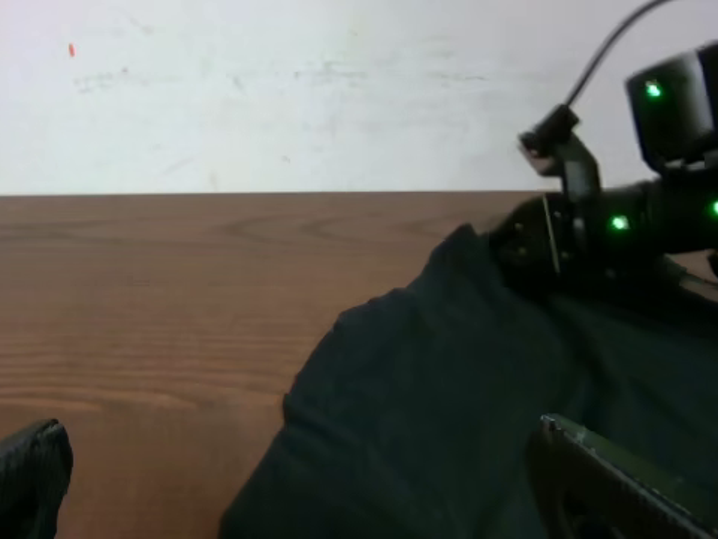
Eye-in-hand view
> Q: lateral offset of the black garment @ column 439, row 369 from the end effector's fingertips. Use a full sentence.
The arm's lateral step to align the jaws with the black garment is 0.098 m to the right.
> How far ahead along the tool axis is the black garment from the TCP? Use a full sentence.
Along the gripper's pointing direction, the black garment lies ahead of the fingertips by 0.210 m.
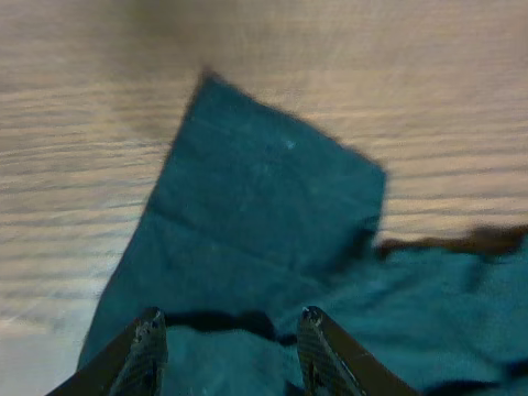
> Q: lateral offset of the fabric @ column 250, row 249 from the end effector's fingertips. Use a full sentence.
The arm's lateral step to align the jaws with the fabric is 0.011 m to the right.
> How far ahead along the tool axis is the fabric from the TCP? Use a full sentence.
Along the gripper's pointing direction, the fabric lies ahead of the fingertips by 0.115 m.
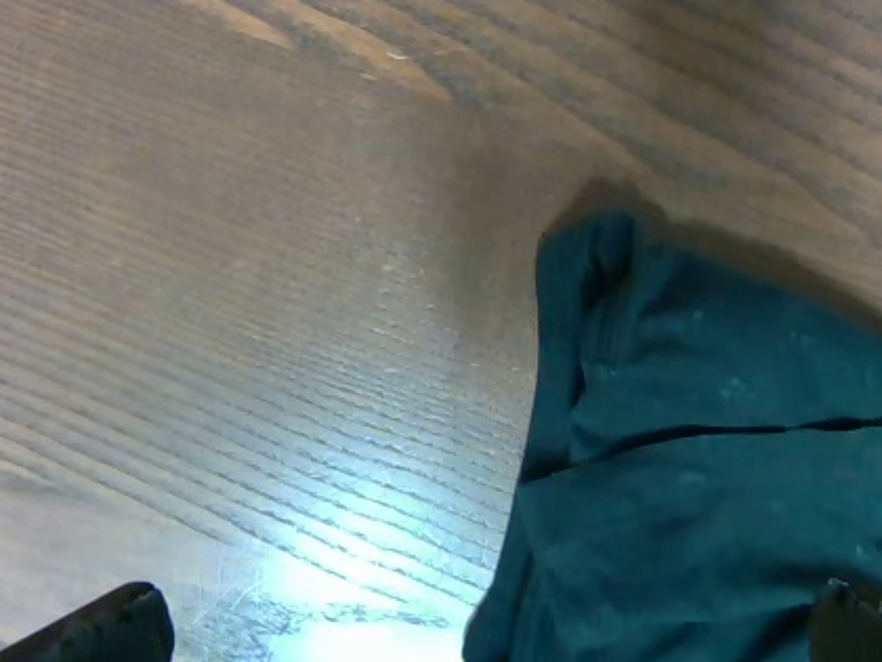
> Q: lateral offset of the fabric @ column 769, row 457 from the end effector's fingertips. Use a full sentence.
The arm's lateral step to align the jaws with the fabric is 0.100 m to the right.
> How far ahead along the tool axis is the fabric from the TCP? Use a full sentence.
Along the gripper's pointing direction, the fabric lies ahead of the fingertips by 0.139 m.
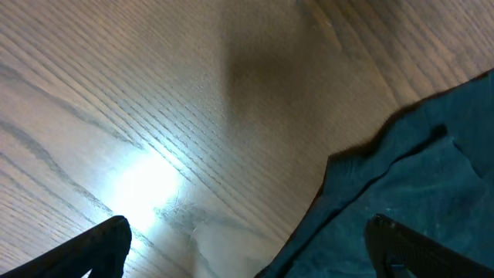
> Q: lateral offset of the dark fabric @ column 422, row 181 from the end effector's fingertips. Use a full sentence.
The arm's lateral step to align the jaws with the dark fabric is 0.180 m to the right.
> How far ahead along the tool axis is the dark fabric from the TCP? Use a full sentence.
Along the gripper's pointing direction, the dark fabric lies ahead of the fingertips by 0.141 m.
